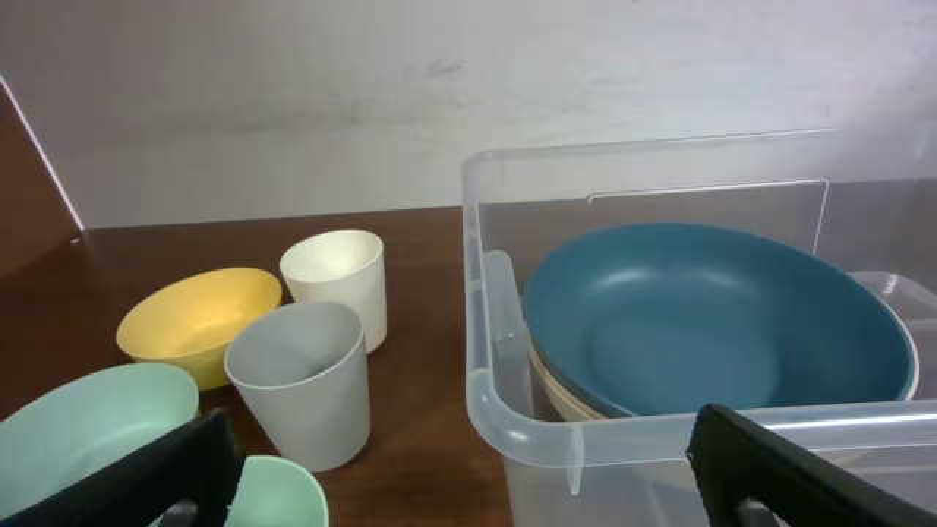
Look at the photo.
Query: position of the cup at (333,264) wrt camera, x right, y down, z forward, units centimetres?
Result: (-10.9, 0.0, 37.8)
